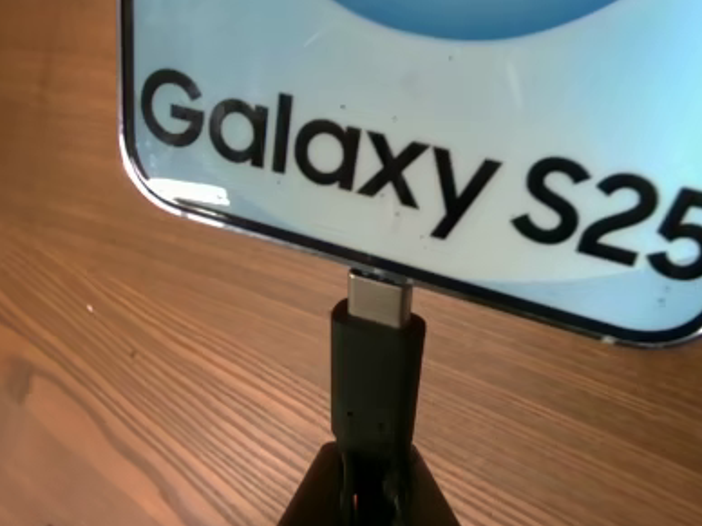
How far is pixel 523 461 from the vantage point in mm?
277

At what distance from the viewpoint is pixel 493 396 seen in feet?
0.941

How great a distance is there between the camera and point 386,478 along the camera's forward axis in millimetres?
81

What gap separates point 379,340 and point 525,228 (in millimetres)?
27

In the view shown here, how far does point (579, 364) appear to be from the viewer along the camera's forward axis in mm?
264

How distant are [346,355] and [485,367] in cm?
22.3

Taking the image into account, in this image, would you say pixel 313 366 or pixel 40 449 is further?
pixel 40 449

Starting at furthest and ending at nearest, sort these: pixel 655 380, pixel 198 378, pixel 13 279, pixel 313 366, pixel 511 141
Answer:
1. pixel 13 279
2. pixel 198 378
3. pixel 313 366
4. pixel 655 380
5. pixel 511 141

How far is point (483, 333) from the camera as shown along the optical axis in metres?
0.290

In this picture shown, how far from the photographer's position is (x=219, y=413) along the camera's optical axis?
1.292ft

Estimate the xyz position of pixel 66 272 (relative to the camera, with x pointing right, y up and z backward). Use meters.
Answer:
(-0.242, -0.008, -0.506)

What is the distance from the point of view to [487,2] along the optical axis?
55 millimetres

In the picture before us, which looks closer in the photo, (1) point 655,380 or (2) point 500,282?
(2) point 500,282

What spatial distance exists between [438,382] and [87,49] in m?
0.414

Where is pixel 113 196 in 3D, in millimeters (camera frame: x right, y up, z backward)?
(-189, 53, -472)

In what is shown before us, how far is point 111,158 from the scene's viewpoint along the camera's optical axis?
475 millimetres

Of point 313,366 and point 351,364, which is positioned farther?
point 313,366

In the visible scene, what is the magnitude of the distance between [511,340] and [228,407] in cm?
19.9

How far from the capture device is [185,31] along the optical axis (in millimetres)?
66

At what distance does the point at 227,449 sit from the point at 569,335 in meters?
0.236

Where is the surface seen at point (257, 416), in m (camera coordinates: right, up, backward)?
(-0.059, -0.097, -0.375)

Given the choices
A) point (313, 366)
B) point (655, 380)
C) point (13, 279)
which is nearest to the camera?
point (655, 380)

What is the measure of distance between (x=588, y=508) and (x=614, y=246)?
24.5 cm
